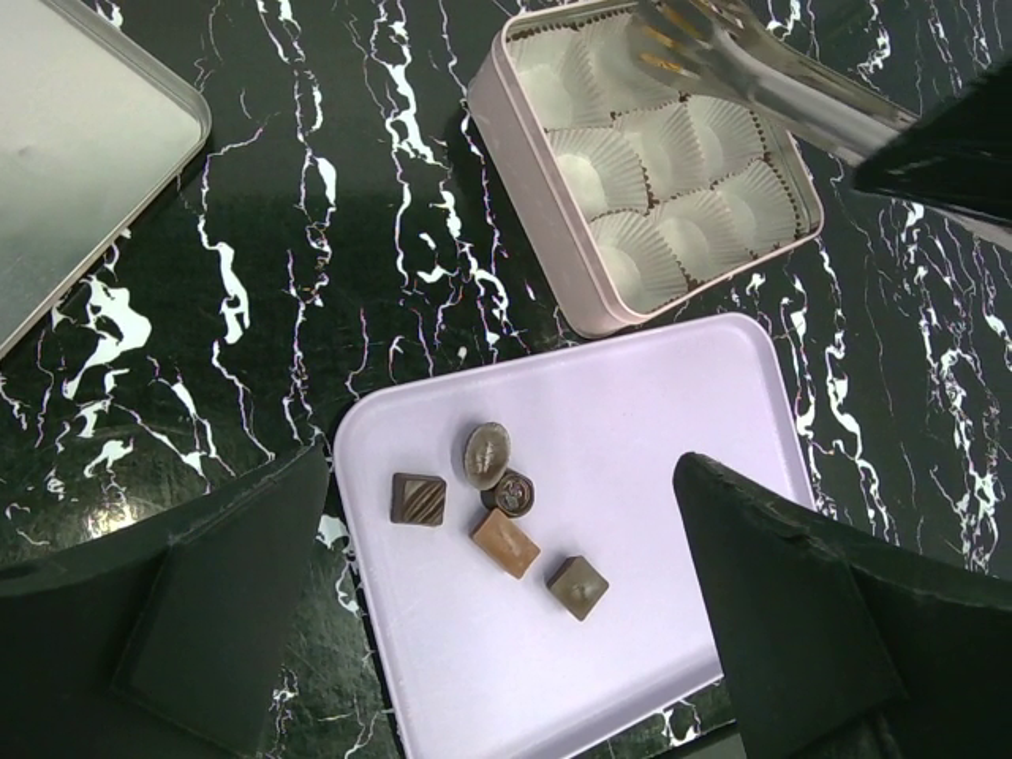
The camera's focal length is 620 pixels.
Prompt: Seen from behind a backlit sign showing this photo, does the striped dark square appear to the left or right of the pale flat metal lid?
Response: left

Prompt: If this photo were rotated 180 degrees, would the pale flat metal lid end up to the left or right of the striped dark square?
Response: right

